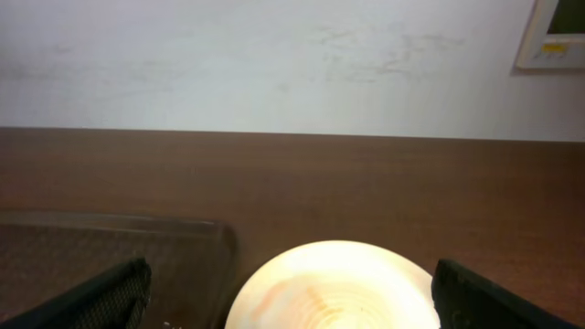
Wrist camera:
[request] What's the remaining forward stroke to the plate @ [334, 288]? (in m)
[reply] 0.135 m along the approach axis.
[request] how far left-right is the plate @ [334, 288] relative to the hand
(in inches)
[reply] 1.6 in to the right, roughly.
